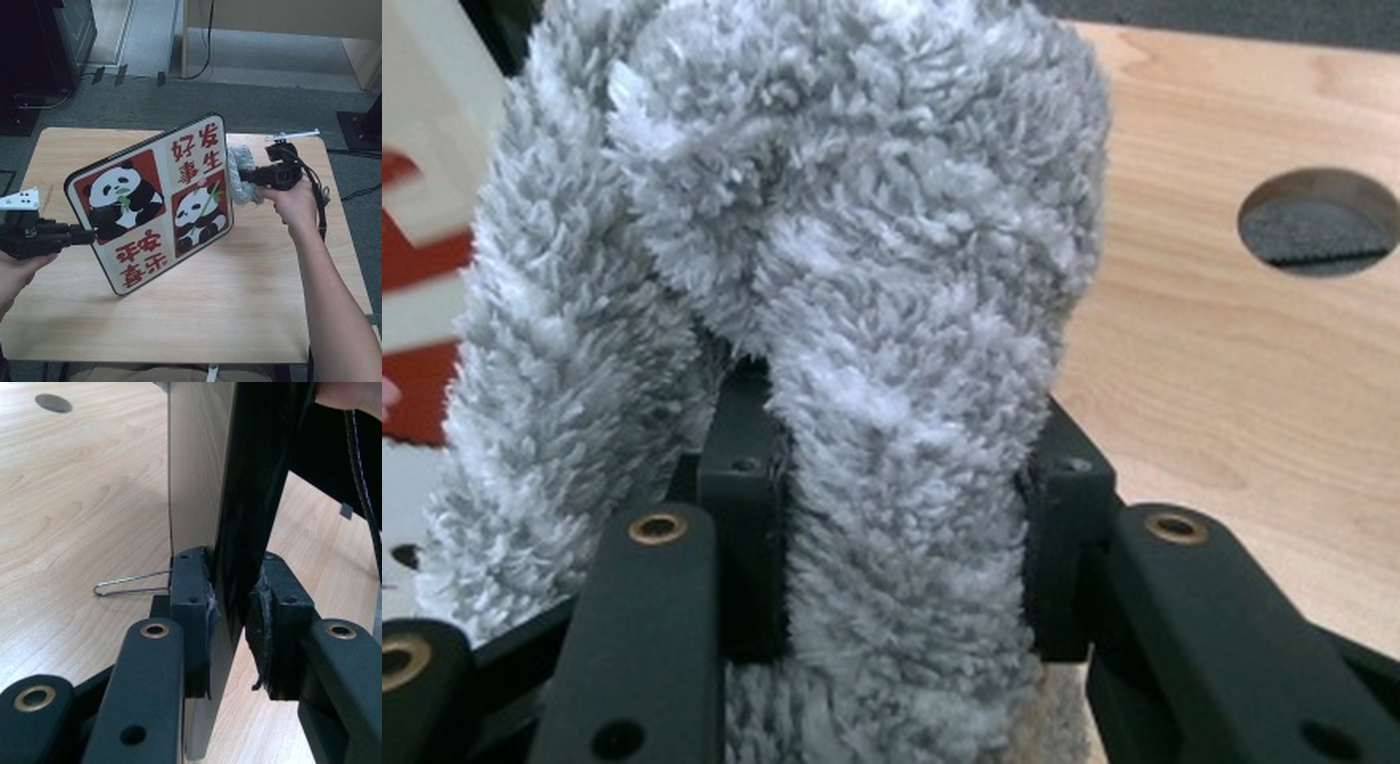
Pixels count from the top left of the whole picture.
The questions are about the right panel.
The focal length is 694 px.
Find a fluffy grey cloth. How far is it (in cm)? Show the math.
Pixel: (832, 299)
Opposite edges: (461, 329), (1046, 403)
Size in pixels = √((1046 - 461)² + (403 - 329)²) = 590 px
Physical size ≈ 6.9 cm
Distance = focal length × physical size / size in pixels = 694 × 6.9 / 590 = 8.1 cm
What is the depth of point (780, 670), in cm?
8.0
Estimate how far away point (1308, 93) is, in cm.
27.2
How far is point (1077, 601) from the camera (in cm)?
7.8
